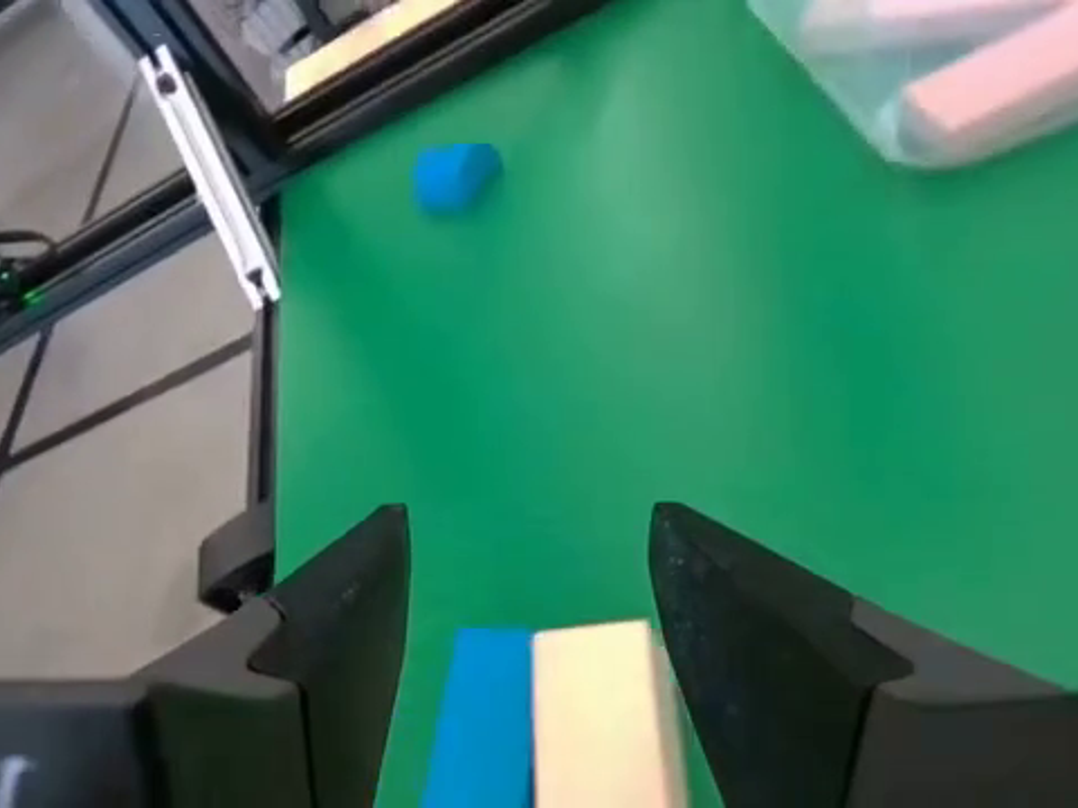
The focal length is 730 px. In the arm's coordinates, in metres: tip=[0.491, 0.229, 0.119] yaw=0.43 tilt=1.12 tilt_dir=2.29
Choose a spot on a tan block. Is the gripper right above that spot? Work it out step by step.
Tan block: at (600, 708)
Going straight down, the gripper lands at: (712, 717)
Gap right in the image ≈ -0.017 m
Gap up in the image ≈ -0.004 m
Image right, in the arm's axes = (cos(yaw), sin(yaw)) = (cos(0.43), sin(0.43)) = (0.909, 0.417)
Image up, in the arm's axes = (-sin(yaw), cos(yaw)) = (-0.417, 0.909)
Move = gap right × image right + gap up × image up = -0.017 × (0.909, 0.417) + (-0.004) × (-0.417, 0.909) = (-0.014, -0.011) m
New position = tip + move = (0.491, 0.229) + (-0.014, -0.011) = (0.477, 0.218) m
Distance to move = √((-0.014)² + (-0.011)²) = 0.018 m
Lined up (within 0.02 m)? 0.018 < 0.02, so yes
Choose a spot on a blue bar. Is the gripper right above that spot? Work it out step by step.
Blue bar: at (488, 719)
Going straight down, the gripper lands at: (712, 717)
Gap right in the image ≈ -0.052 m
Gap up in the image ≈ 0.001 m
Image right, in the arm's axes = (cos(yaw), sin(yaw)) = (cos(0.43), sin(0.43)) = (0.909, 0.417)
Image up, in the arm's axes = (-sin(yaw), cos(yaw)) = (-0.417, 0.909)
Move = gap right × image right + gap up × image up = -0.052 × (0.909, 0.417) + 0.001 × (-0.417, 0.909) = (-0.048, -0.021) m
New position = tip + move = (0.491, 0.229) + (-0.048, -0.021) = (0.443, 0.208) m
Distance to move = √((-0.048)² + (-0.021)²) = 0.052 m
Lined up (within 0.02 m)? 0.052 ≥ 0.02, so no
